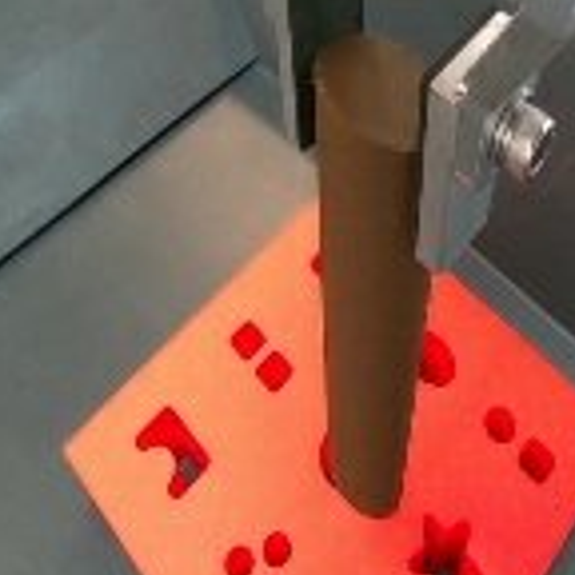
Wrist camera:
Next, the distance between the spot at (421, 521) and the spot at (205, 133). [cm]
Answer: 33.0 centimetres
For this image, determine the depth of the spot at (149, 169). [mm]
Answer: 536 millimetres
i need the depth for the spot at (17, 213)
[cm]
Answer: 50.5 centimetres
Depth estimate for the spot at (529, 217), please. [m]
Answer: 0.429 metres
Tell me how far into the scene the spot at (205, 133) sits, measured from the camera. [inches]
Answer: 21.8 inches
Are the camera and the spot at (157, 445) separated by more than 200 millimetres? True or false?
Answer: True
